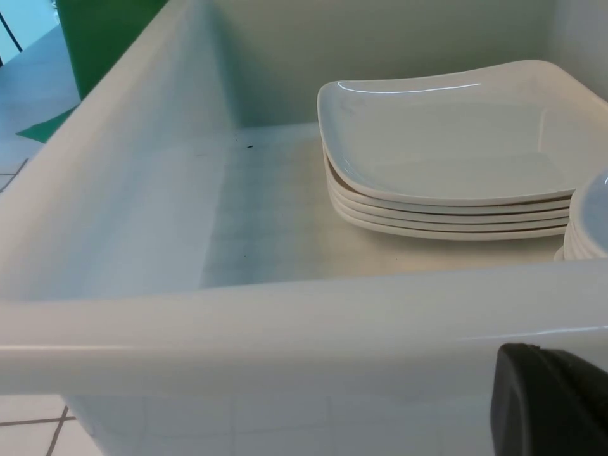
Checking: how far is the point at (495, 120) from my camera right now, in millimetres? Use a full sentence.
The z-distance from the camera to the point at (495, 120) is 488 mm.
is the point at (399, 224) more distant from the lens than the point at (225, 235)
no
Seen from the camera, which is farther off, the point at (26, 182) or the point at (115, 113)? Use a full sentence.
Looking at the point at (26, 182) and the point at (115, 113), the one further back is the point at (115, 113).
